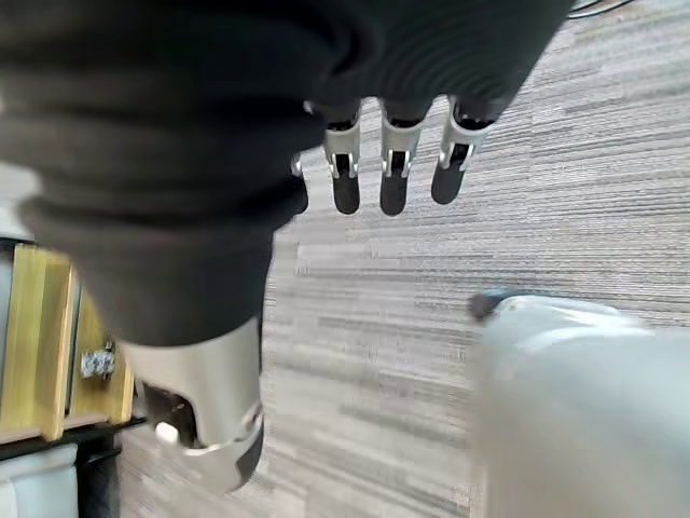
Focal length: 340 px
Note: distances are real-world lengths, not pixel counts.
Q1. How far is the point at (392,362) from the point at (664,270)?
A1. About 0.432 m.

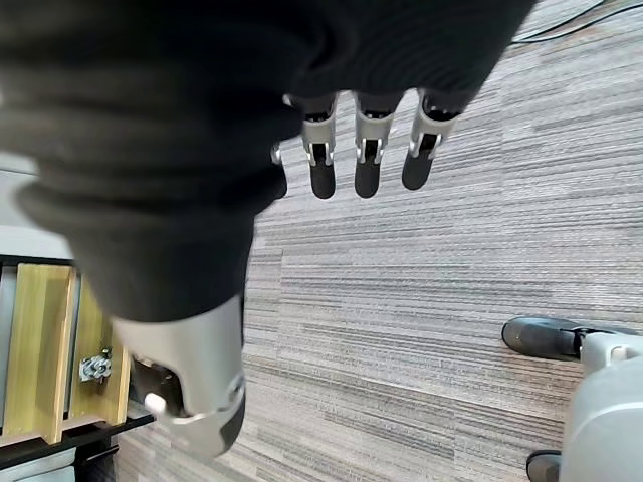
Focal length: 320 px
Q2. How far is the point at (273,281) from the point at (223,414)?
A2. About 0.734 m.

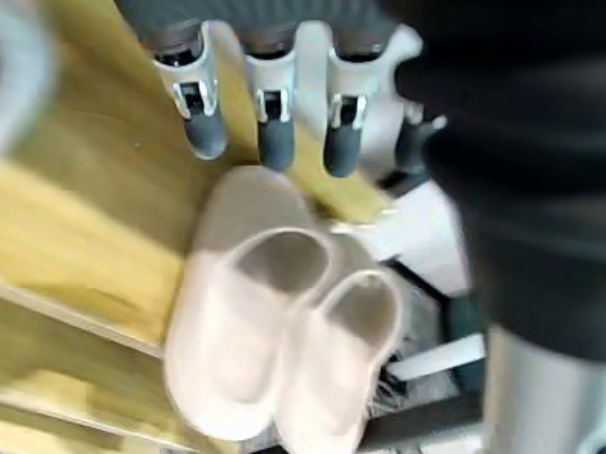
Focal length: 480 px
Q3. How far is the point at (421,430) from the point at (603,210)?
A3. About 0.331 m.

